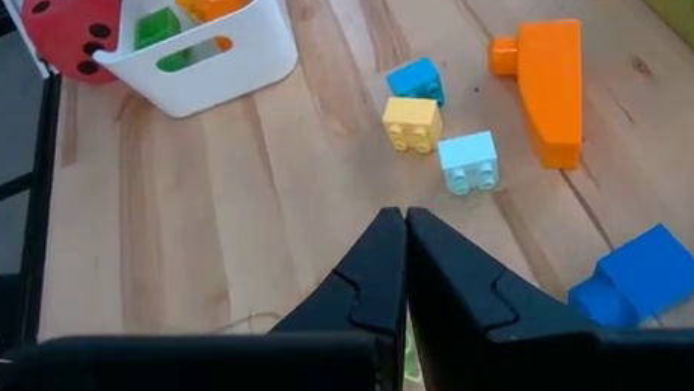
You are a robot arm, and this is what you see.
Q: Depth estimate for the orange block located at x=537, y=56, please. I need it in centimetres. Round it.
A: Around 31 cm.
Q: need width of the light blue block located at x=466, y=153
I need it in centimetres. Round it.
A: Around 3 cm, I'd say.
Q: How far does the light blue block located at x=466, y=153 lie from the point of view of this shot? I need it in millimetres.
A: Approximately 286 mm.
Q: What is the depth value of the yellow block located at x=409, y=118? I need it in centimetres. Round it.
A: Roughly 31 cm.
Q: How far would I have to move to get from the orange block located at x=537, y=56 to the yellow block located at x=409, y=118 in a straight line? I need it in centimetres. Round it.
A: Just about 9 cm.
